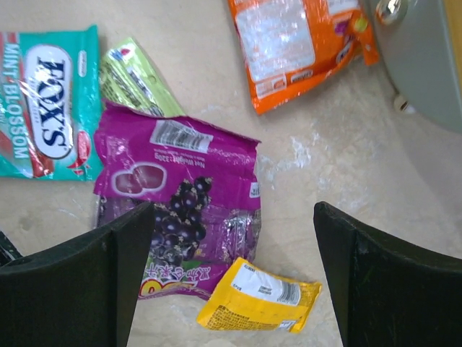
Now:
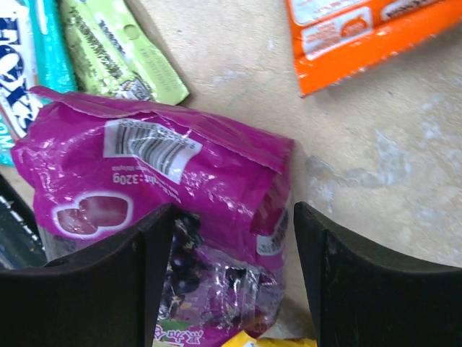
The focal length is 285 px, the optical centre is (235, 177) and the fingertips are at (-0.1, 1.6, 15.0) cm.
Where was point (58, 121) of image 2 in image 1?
[118, 121]
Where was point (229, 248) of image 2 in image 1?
[229, 201]
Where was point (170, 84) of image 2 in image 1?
[174, 111]
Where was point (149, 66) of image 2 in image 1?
[162, 100]
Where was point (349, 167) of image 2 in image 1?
[280, 159]
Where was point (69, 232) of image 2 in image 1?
[121, 192]
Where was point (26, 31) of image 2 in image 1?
[69, 73]
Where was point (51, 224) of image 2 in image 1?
[106, 188]
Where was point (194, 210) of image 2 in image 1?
[211, 172]
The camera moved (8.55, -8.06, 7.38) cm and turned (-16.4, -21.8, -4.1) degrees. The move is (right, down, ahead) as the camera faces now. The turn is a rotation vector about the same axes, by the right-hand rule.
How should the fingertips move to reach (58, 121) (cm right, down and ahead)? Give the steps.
In image 1: (118, 121)
Lens distortion: small
Without the rotation = (118, 121) rotated by (16.4, 21.8, 4.1) degrees = (235, 31)
Shift in x = 235 - 58 = 177 px
Pixels from centre = 235 - 235 = 0 px
Depth = (focal length · move right - pixels from centre · move ahead) / shift = (285 · 8.55 - 0 · 7.38) / 177 = (2436.75 - 0) / 177 = 2436.75 / 177 = 13.8 cm
Right of the camera ≈ -8.7 cm
Down from the camera ≈ -2.8 cm
Offset = (right, down, depth) - fingertips = (-8.7, -2.8, 13.8) - (-0.1, 1.6, 15.0) = (-8.6, -4.4, -1.2) cm
Between the fingers? no
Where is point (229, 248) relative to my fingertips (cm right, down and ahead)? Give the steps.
In image 1: (229, 201)
Lens distortion: small
Without the rotation = (229, 201) rotated by (16.4, 21.8, 4.1) degrees = (345, 120)
Shift in y = 120 - 248 = -128 px
Pixels from centre = 120 - 177 = -57 px
Depth = (focal length · move down - pixels from centre · move ahead) / shift = (285 · (-8.06) - (-57) · 7.38) / (-128) = (-2297.1 - (-420.66)) / (-128) = -1876.44 / (-128) = 14.7 cm
Right of the camera = (x - centre x) · depth / focal length = (229 - 235) · 14.7 / 285 = -0.3 cm
Down from the camera = (y - centre y) · depth / focal length = (248 - 177) · 14.7 / 285 = 3.7 cm
Offset = (right, down, depth) - fingertips = (-0.3, 3.7, 14.7) - (-0.1, 1.6, 15.0) = (-0.2, 2.1, -0.3) cm
Between the fingers? maybe
